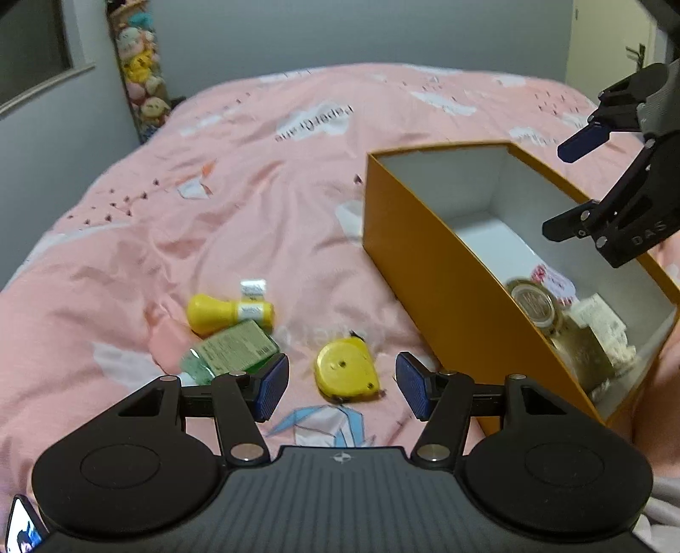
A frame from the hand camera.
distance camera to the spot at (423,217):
22.7 centimetres
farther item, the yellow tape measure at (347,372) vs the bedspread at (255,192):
the bedspread
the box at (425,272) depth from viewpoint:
24.8 centimetres
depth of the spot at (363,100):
58.3 centimetres
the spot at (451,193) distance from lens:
36.2 centimetres
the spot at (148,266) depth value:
30.8 centimetres
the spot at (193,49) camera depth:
138.7 centimetres
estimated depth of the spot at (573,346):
23.0 centimetres
